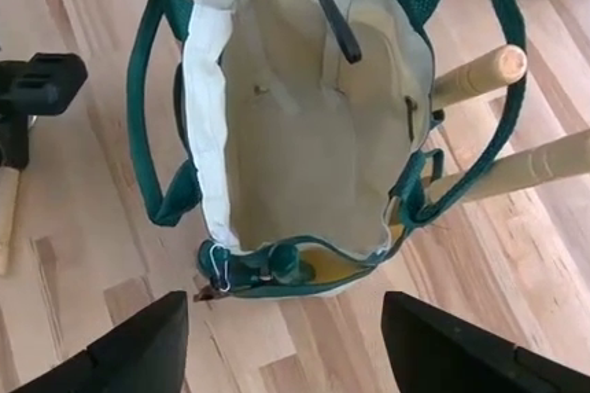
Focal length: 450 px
Prompt: Measure the wooden handle at <497, 68> for me, longest side.
Response: 0.050 m.

